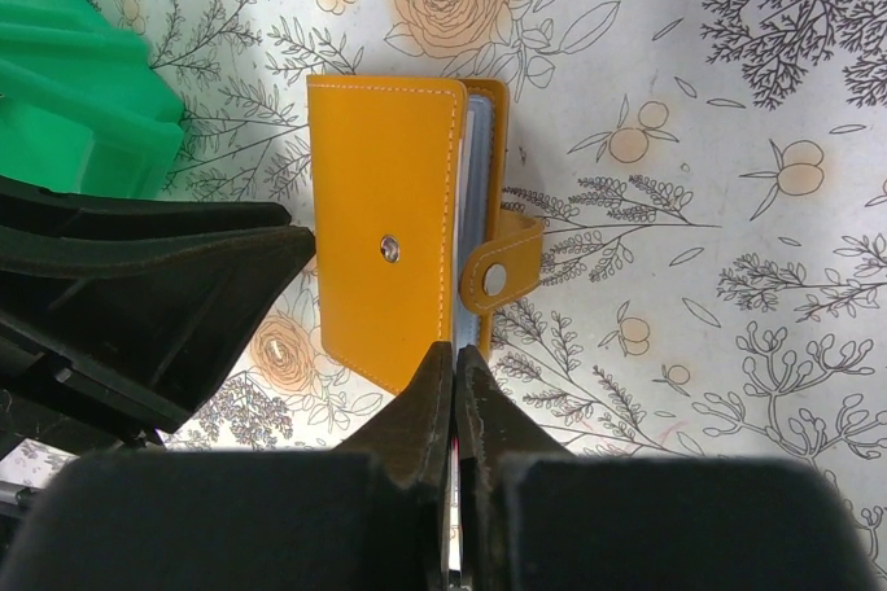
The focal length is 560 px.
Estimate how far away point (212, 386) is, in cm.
19.9
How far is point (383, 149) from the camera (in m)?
0.169
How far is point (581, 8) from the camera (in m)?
0.165
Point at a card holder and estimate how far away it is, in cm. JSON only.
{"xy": [387, 121], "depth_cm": 16.5}
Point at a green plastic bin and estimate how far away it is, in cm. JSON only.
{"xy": [74, 99], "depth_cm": 19.2}
